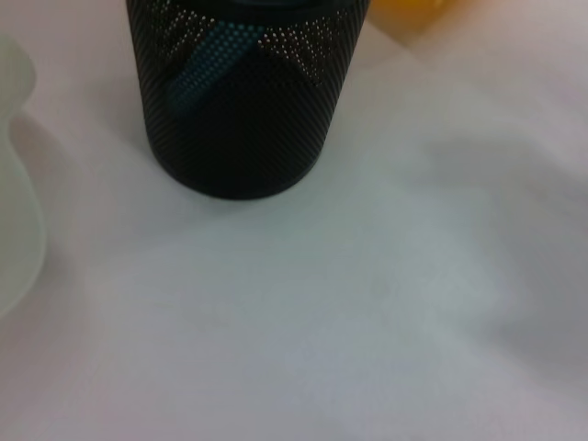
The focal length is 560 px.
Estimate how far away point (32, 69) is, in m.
0.192
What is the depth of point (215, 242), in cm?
22.4
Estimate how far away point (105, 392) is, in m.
0.194
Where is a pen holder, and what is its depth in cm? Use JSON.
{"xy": [239, 92], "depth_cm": 18.1}
